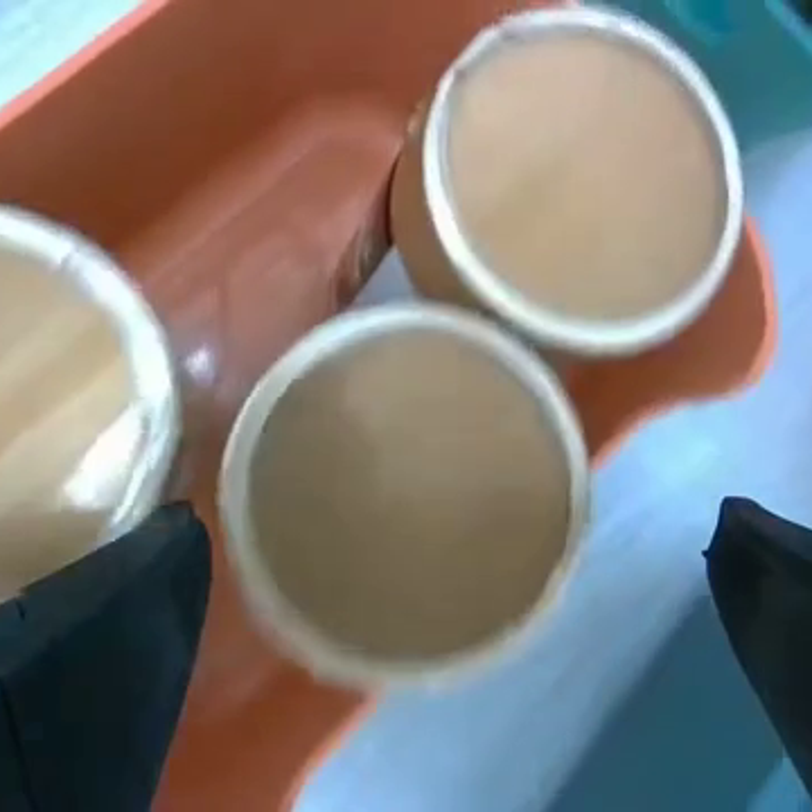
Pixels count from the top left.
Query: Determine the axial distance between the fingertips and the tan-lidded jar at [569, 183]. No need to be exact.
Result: About 3 cm
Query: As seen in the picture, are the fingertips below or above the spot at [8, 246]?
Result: Below
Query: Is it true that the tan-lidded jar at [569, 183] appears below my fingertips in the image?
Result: No
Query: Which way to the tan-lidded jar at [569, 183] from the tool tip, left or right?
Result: Right
